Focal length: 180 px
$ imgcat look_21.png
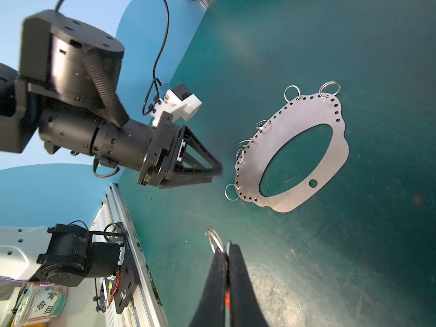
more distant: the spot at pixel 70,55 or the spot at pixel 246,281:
The spot at pixel 70,55.
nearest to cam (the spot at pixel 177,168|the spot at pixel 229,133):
The spot at pixel 177,168.
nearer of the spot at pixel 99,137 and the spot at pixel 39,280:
The spot at pixel 99,137.
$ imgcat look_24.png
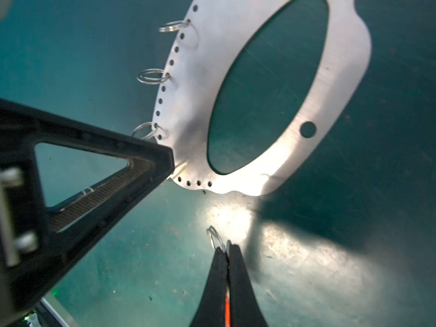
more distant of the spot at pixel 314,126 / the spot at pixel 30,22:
The spot at pixel 30,22.
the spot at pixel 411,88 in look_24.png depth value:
3.1 inches.
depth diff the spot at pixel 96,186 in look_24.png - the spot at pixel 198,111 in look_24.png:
-1.9 inches.
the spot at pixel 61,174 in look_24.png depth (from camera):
9.4 inches.
